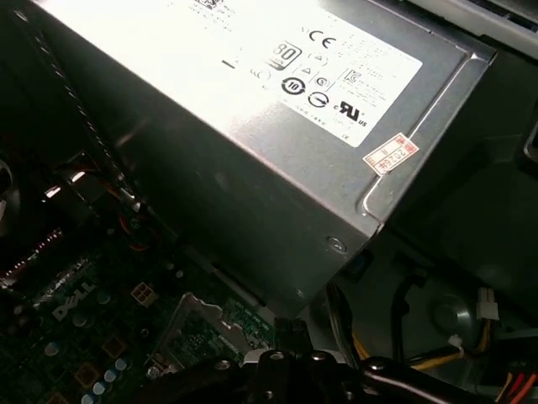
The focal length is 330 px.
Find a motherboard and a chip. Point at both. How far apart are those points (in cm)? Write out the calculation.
Motherboard: at (126, 316), depth ≈ 19.5 cm
Chip: at (87, 374), depth ≈ 17.5 cm
Offset in the image plane ≈ 2.8 cm
Depth offset = 19.5 - 17.5 = 2.0 cm
Straight-line distance = sqrt(offset in the image plane^2 + depth offset^2) = sqrt(2.8^2 + 2.0^2) = 3.4 cm
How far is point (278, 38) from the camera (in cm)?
10.2
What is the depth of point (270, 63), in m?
0.097
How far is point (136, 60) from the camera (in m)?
0.094
